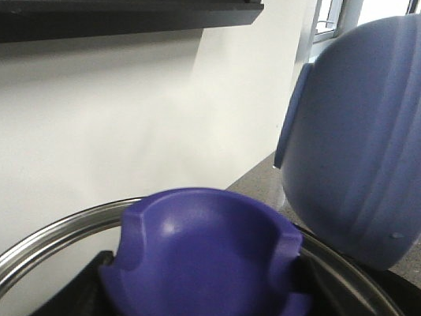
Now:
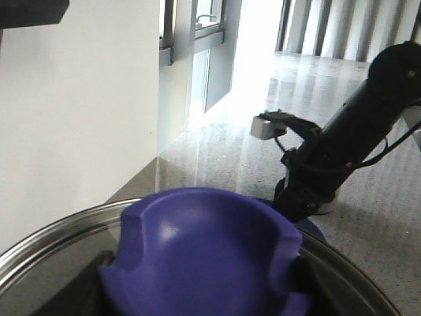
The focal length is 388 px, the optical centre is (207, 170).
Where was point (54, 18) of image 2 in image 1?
[249, 20]
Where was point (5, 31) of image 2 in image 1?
[207, 29]
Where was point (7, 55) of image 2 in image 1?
[202, 48]
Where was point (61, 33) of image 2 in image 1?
[236, 32]
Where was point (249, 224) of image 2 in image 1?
moved
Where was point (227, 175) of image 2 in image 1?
hidden
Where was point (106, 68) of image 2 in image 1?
[258, 64]
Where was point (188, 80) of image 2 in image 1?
hidden
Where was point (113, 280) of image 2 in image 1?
on the gripper
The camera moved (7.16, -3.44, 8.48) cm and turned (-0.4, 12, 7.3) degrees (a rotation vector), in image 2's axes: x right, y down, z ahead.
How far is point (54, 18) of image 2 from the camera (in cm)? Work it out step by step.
In image 1: (249, 20)
Lens distortion: small
With the camera's turn undone = (249, 20) rotated by (0.4, -12, -7.3) degrees = (148, 17)
Disparity in x = 148 - 54 = 94 px
Pixels from centre = 148 - 207 = -59 px
Depth = (focal length × move right - pixels from centre × move ahead) / disparity = (388 × 7.16 - (-59) × 8.48) / 94 = (2778.08 - (-500.32)) / 94 = 3278.4 / 94 = 34.9 cm
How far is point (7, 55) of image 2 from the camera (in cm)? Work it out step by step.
In image 1: (202, 48)
Lens distortion: small
With the camera's turn undone = (202, 48) rotated by (0.4, -12, -7.3) degrees = (103, 48)
Disparity in x = 103 - 7 = 96 px
Pixels from centre = 103 - 207 = -104 px
Depth = (focal length × move right - pixels from centre × move ahead) / disparity = (388 × 7.16 - (-104) × 8.48) / 96 = (2778.08 - (-881.92)) / 96 = 3660 / 96 = 38.1 cm
